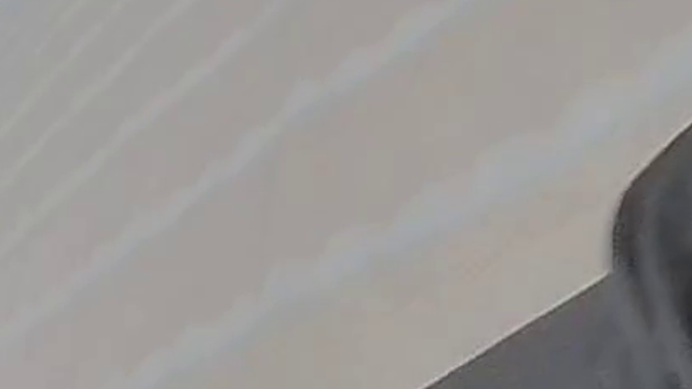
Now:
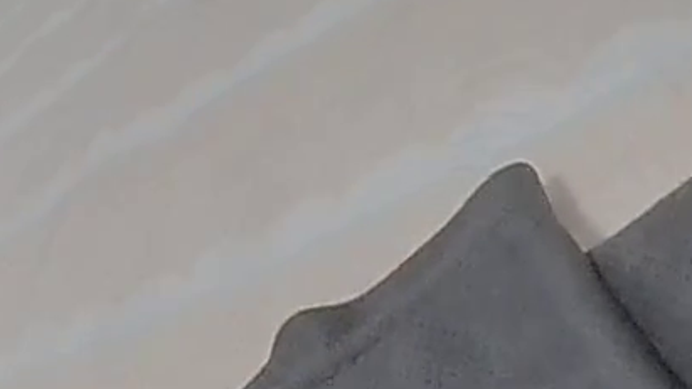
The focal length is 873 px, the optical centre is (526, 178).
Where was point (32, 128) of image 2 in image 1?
[191, 103]
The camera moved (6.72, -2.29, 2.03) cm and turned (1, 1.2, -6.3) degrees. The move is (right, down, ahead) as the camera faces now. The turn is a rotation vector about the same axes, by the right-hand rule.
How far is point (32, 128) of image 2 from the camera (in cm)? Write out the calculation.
In image 1: (191, 103)
Lens distortion: too large to triangulate
Depth by eye: about 37.1 cm
